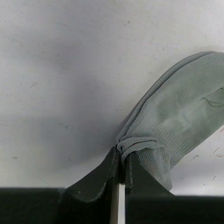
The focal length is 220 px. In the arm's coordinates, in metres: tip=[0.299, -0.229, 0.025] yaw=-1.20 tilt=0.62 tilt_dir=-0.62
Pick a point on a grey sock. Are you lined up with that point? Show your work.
Grey sock: pixel (189, 115)
Spot straight below the gripper: (116, 142)
Offset right in the picture: about 0.063 m
Offset up in the picture: about 0.010 m
Picture right, in the arm's axes = (cos(yaw), sin(yaw)) = (cos(-1.20), sin(-1.20)) = (0.362, -0.932)
Picture up, in the arm's axes = (-sin(yaw), cos(yaw)) = (0.932, 0.362)
Move = offset right * picture right + offset up * picture up = 0.063 * (0.362, -0.932) + 0.010 * (0.932, 0.362) = (0.032, -0.055) m
New position = tip + move = (0.299, -0.229) + (0.032, -0.055) = (0.331, -0.284) m
Distance to move = sqrt(0.032^2 + (-0.055)^2) = 0.064 m
Lined up (within 0.02 m)? 0.064 >= 0.02, so no
